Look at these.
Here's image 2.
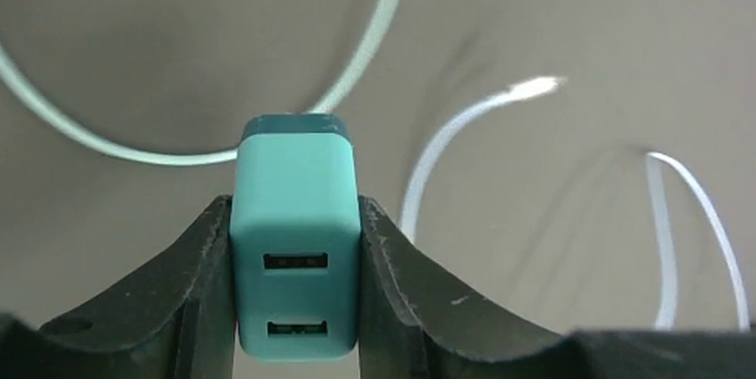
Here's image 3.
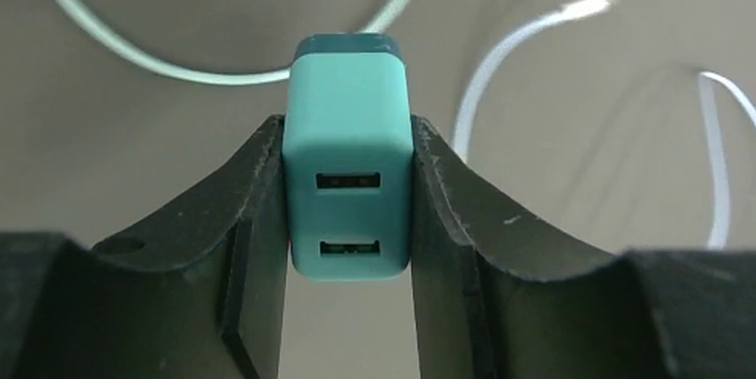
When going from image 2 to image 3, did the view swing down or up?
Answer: down
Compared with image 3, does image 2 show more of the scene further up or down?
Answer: up
